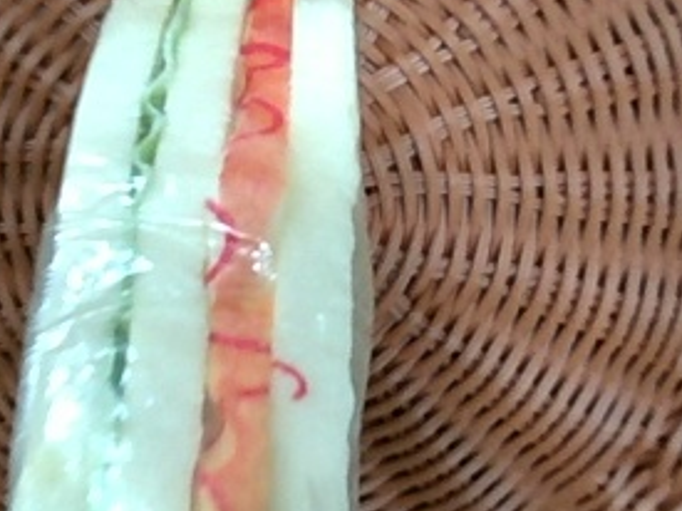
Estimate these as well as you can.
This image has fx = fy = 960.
Is the reddish-brown wicker basket @ (638, 145) nearer to the camera than the sandwich @ (194, 467), or the other way round?
A. the reddish-brown wicker basket
B. the sandwich
B. the sandwich
Pixel (313, 125) or pixel (531, 284): which one is nearer the camera?
A. pixel (531, 284)
B. pixel (313, 125)
B. pixel (313, 125)
What depth would a depth sensor at the camera report for pixel (522, 288)?
A. 39.7 centimetres
B. 12.2 centimetres
C. 22.0 centimetres
D. 6.8 centimetres
C. 22.0 centimetres
How much distance separates the camera from pixel (670, 405)?
A. 22.7 centimetres
B. 46.5 centimetres
C. 5.4 centimetres
D. 11.1 centimetres
A. 22.7 centimetres
What's the z-distance of pixel (584, 351) from the camera?
A. 10.4 centimetres
B. 2.2 centimetres
C. 22.4 centimetres
D. 4.8 centimetres
C. 22.4 centimetres
the camera and pixel (450, 276) more than 10 centimetres apart?
A. No
B. Yes
B. Yes
Find the depth of pixel (6, 135).
A. 20.9 centimetres
B. 11.3 centimetres
A. 20.9 centimetres
